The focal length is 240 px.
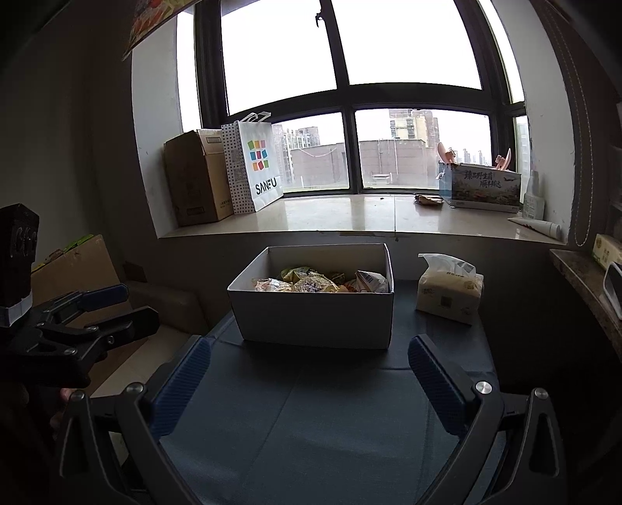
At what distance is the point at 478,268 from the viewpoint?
19.69 inches

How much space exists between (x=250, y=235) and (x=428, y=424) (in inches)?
25.37

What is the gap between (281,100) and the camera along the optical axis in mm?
970

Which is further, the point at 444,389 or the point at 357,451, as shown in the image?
the point at 357,451

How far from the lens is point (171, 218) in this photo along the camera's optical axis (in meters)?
0.93

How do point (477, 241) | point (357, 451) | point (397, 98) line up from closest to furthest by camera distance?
point (357, 451) < point (477, 241) < point (397, 98)

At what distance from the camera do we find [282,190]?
3.916ft

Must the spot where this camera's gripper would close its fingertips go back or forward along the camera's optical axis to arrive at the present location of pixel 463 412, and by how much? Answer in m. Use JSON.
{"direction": "back", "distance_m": 0.072}

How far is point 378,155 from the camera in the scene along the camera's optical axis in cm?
98.3

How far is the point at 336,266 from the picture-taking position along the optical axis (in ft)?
1.84

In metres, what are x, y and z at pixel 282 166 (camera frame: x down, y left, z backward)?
(-0.530, 0.125, -1.161)

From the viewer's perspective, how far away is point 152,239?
0.89 meters

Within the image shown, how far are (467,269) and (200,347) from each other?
43.1 cm

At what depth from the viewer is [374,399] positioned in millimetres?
305

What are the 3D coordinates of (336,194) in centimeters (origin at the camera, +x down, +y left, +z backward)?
(-35.0, -14.3, -108.7)

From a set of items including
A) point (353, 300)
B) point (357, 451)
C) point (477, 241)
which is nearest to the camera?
point (357, 451)

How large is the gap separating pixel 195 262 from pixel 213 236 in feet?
0.55

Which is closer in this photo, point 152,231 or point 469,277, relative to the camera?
point 469,277

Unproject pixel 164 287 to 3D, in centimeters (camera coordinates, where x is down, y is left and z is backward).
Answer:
(8.9, 67.4, -99.4)

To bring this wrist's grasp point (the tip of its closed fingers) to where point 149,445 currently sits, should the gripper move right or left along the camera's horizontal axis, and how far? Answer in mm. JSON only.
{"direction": "left", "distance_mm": 44}

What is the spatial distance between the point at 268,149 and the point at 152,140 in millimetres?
558

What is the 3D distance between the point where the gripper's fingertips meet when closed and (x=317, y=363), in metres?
0.29

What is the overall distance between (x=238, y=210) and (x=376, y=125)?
0.73 metres

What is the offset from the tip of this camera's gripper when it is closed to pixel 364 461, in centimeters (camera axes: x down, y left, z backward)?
(20.3, -7.1, -9.1)

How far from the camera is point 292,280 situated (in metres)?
0.51

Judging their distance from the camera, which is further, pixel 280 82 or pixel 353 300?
pixel 280 82

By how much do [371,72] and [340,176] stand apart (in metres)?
0.55
